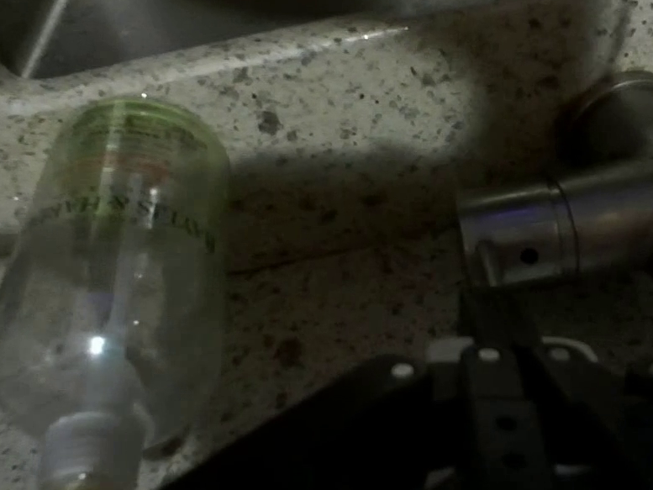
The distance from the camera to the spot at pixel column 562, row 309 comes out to 277 mm.
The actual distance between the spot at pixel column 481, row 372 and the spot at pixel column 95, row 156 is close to 170 mm.
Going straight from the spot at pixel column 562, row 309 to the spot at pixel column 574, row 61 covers 111 mm.
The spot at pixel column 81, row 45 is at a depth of 295 mm.
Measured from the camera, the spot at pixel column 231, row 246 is 321 mm away.
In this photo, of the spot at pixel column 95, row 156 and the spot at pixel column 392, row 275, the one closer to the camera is the spot at pixel column 95, row 156.
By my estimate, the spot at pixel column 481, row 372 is 117 mm from the camera.
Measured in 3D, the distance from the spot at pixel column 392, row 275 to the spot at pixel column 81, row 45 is 181 mm.
